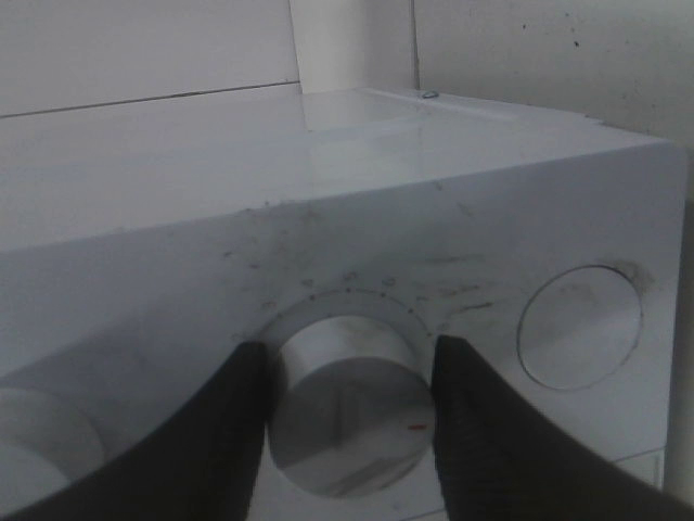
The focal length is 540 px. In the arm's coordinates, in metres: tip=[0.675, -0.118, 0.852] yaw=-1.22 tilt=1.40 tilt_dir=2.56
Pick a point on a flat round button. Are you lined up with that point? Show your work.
Flat round button: at (580, 327)
Where the gripper would land if it went straight down: (347, 379)
Error right in the image ≈ -0.005 m, after correcting for the viewing angle (in raw pixels, the point is right of the landing spot)
Error up in the image ≈ -0.012 m, after correcting for the viewing angle (in raw pixels, the point is above the landing spot)
Image right, in the arm's axes = (cos(yaw), sin(yaw)) = (cos(-1.22), sin(-1.22)) = (0.344, -0.939)
Image up, in the arm's axes = (-sin(yaw), cos(yaw)) = (0.939, 0.344)
Move = error right * image right + error up * image up = -0.005 * (0.344, -0.939) + (-0.012) * (0.939, 0.344) = (-0.013, 0.001) m
Target = tip + move = (0.675, -0.118) + (-0.013, 0.001) = (0.662, -0.117) m
Length of the move = sqrt((-0.013)^2 + 0.001^2) = 0.013 m
Lined up (within 0.02 m)? 0.013 < 0.02, so yes
